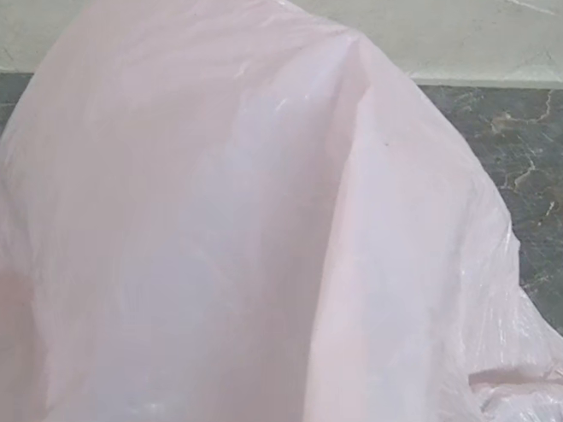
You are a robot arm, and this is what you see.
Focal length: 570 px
**Question:** Tell me how far it is between pixel (x=552, y=245) and pixel (x=559, y=211). (in millimetres) A rough figure will do. Just the number.
**Answer:** 40

**Question:** whether pixel (x=448, y=35) is farther from the viewer than pixel (x=559, y=211)
True or false?
**Answer:** true

**Question:** Checking: how far is pixel (x=448, y=35) from pixel (x=460, y=0) in millimetres? A rough figure will do. Just the number.
**Answer:** 34

**Question:** Does pixel (x=552, y=245) appear deeper in the image than pixel (x=460, y=0)? True or false?
**Answer:** false

**Question:** Say the depth of pixel (x=557, y=278). (in millimetres) A rough figure will do. Just the number.
**Answer:** 437

